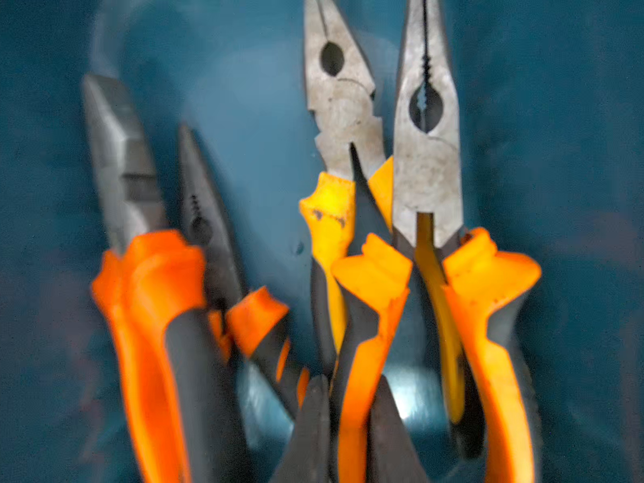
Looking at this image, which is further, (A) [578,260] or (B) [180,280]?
(B) [180,280]

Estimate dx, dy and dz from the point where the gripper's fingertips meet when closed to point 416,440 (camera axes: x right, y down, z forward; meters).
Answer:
(0.033, 0.027, 0.014)

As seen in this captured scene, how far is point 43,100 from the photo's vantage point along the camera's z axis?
0.306 ft

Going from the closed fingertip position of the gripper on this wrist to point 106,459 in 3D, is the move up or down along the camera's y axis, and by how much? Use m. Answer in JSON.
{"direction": "down", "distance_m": 0.021}

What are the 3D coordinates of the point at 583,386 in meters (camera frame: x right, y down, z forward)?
(0.066, 0.034, 0.065)

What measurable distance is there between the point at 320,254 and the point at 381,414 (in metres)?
0.047

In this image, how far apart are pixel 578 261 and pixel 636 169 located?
0.073 ft

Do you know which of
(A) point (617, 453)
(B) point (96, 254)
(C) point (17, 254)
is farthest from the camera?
(B) point (96, 254)

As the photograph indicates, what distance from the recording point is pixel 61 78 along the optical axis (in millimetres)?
99

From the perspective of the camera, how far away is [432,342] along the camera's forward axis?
10.7 centimetres

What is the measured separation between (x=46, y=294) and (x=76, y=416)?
38 mm

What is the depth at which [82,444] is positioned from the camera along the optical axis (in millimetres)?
94

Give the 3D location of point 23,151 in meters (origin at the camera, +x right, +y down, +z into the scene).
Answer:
(-0.089, -0.025, 0.087)

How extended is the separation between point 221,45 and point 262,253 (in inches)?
3.12

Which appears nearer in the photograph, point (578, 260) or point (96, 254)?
point (578, 260)

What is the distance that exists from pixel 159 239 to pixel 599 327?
0.406ft

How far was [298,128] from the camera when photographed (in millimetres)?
109

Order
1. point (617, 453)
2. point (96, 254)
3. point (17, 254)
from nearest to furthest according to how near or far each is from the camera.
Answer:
point (617, 453)
point (17, 254)
point (96, 254)

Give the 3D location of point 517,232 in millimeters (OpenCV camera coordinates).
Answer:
(60, -3, 80)

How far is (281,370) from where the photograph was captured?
10.0 cm

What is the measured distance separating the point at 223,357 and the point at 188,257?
3.3 cm

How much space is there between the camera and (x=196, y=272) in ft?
0.308

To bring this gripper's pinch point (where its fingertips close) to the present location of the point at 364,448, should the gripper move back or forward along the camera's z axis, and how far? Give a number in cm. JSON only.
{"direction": "back", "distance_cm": 3.0}

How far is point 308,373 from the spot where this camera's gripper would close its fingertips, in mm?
17

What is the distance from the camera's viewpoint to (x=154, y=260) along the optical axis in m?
0.087

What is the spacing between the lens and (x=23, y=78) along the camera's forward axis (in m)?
0.089
